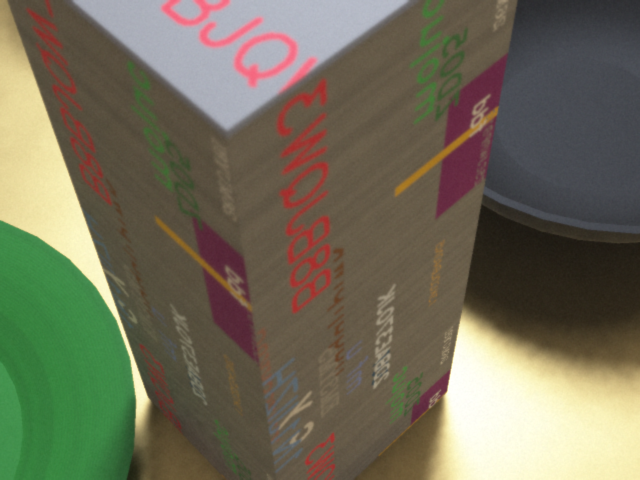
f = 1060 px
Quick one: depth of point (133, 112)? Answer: ~0.205 m
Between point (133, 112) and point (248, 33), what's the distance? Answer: ~0.030 m
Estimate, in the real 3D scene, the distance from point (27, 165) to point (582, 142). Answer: ~0.230 m
